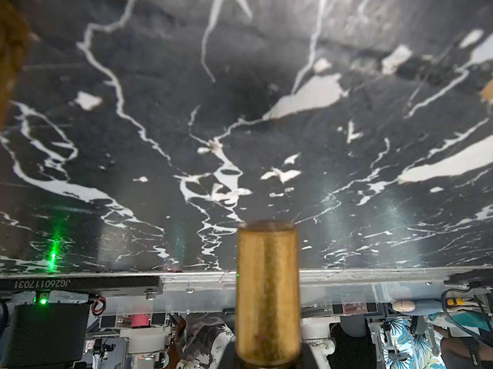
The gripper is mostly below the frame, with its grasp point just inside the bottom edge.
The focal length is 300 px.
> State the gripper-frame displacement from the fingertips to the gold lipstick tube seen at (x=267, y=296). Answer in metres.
Left: 0.002m, up: 0.032m, back: 0.006m.
